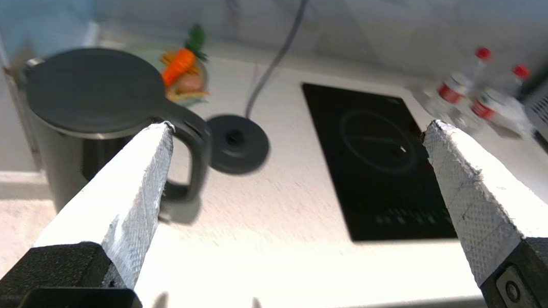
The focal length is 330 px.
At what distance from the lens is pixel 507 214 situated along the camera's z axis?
7.9 cm

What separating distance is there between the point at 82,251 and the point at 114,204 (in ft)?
0.05

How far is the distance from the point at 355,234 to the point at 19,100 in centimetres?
51.9

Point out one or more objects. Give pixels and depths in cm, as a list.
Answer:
- loop handle (196, 158): 34.8 cm

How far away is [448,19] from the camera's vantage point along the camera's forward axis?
847mm

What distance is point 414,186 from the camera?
711mm

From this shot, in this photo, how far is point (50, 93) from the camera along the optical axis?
0.30 metres

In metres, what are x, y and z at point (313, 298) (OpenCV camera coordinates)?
(0.059, 0.215, 0.495)

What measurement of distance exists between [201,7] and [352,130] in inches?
17.03

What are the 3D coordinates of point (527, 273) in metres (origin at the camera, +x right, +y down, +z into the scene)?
(0.055, 0.026, 0.072)

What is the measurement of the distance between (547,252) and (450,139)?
0.04 m

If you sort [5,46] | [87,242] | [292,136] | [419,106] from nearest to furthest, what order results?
[87,242] → [5,46] → [292,136] → [419,106]

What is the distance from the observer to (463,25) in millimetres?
865

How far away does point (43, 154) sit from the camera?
325 mm

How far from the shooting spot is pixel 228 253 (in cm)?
49.7

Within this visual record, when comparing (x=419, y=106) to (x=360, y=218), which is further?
(x=419, y=106)

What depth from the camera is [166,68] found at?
0.67 meters

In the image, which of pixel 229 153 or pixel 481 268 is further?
pixel 229 153
